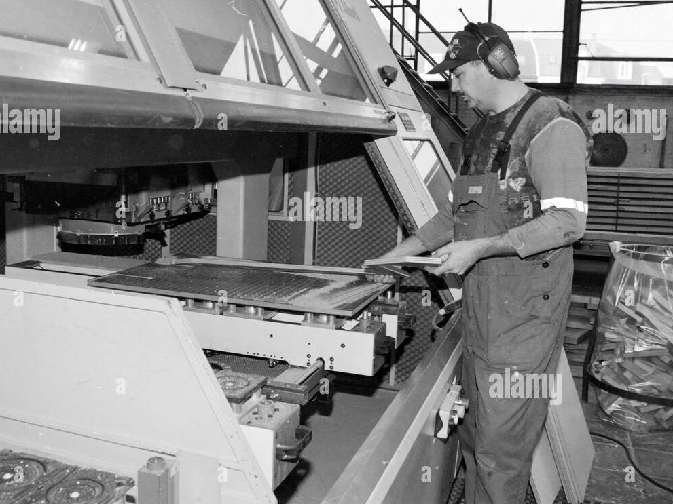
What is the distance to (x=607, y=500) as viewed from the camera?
3.15 meters

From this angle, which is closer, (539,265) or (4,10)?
(4,10)

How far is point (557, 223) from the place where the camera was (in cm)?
189

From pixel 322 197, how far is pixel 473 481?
65.4 inches

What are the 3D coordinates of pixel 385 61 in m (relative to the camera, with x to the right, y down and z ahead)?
(0.23, -0.89, 3.07)

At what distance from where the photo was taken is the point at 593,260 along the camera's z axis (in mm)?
8623

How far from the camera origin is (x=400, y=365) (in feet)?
11.9

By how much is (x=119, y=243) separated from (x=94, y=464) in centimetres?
109

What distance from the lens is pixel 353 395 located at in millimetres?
3780

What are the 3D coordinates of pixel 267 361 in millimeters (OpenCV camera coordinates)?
(-221, 348, 2107)

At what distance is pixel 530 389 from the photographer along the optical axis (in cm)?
208

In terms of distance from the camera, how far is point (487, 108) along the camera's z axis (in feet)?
7.25

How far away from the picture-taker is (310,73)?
221 cm

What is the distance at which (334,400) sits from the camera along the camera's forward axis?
12.3ft

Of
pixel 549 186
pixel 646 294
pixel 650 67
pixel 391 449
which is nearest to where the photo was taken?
pixel 391 449

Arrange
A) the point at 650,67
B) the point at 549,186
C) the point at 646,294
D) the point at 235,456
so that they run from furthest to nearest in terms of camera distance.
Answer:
the point at 650,67
the point at 646,294
the point at 549,186
the point at 235,456

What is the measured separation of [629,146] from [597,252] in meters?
3.41

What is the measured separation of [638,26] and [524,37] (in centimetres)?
149

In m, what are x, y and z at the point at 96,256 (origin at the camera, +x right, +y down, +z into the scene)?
(-0.88, 0.01, 2.42)

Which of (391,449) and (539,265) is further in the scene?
(539,265)

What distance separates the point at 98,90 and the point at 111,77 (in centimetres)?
7

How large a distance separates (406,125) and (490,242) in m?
1.05

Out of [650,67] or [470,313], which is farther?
[650,67]
